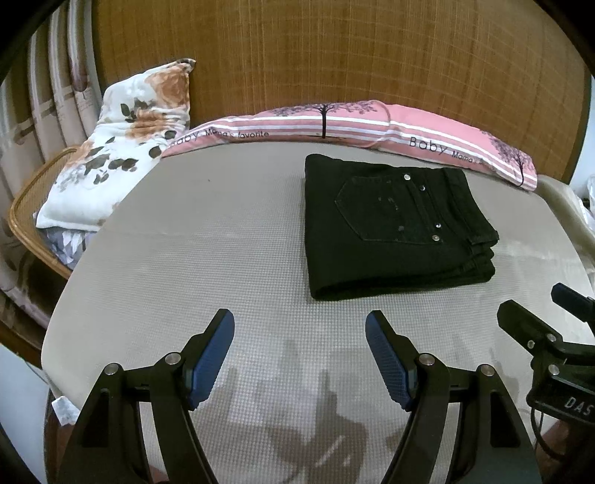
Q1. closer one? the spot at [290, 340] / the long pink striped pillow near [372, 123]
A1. the spot at [290, 340]

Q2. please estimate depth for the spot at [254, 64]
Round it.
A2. 48 cm

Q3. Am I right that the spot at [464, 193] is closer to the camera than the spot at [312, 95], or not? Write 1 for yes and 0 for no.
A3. 1

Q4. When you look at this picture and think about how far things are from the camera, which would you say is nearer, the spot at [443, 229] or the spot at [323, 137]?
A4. the spot at [443, 229]

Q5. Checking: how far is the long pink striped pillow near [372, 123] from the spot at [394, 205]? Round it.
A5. 25 cm

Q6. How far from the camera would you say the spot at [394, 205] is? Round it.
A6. 28 cm

